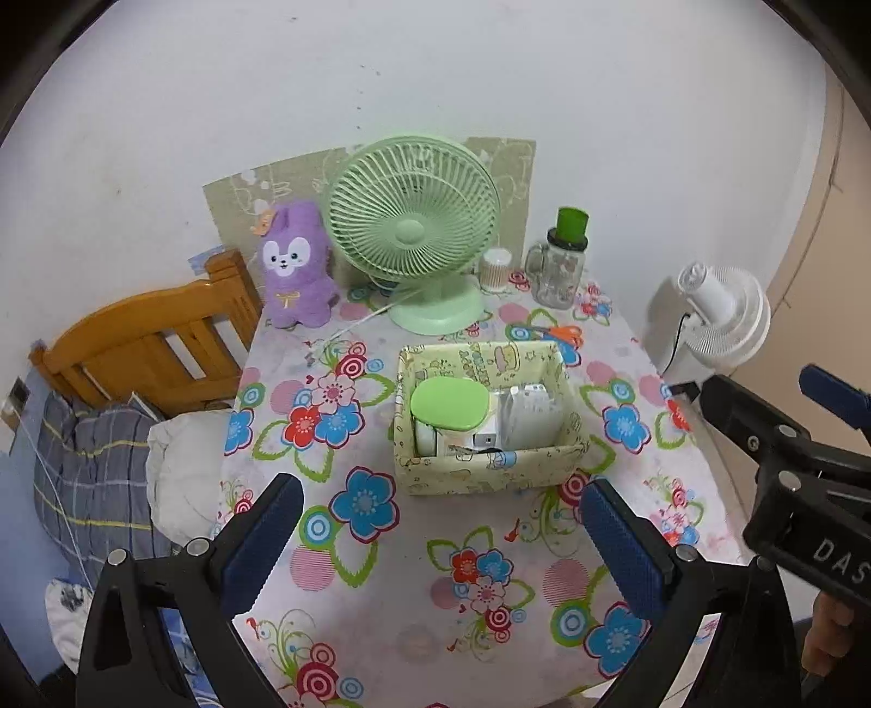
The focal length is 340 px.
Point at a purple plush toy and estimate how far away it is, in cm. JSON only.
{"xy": [297, 267], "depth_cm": 49.9}
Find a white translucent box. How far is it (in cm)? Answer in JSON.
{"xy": [531, 414], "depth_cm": 36.1}
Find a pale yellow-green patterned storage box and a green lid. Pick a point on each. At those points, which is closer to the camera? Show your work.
Pale yellow-green patterned storage box: pixel (485, 474), depth ~ 32.6 cm
Green lid: pixel (449, 403), depth ~ 39.6 cm
Comparison: 32.6 < 39.6
Closer to the camera: pale yellow-green patterned storage box
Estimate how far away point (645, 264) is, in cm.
71.5
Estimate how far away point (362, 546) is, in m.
0.346
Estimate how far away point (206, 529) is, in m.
0.409
